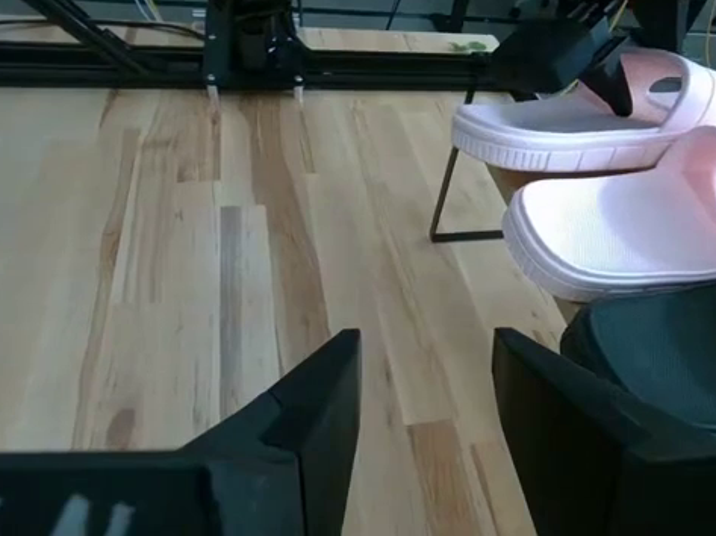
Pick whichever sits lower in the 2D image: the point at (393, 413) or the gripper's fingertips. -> the point at (393, 413)
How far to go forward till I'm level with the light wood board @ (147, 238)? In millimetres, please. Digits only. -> 330
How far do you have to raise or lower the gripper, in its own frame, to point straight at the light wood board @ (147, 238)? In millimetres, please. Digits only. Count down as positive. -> 79
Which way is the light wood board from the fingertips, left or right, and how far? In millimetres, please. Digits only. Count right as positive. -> -232
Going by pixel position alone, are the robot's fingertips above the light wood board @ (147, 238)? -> no
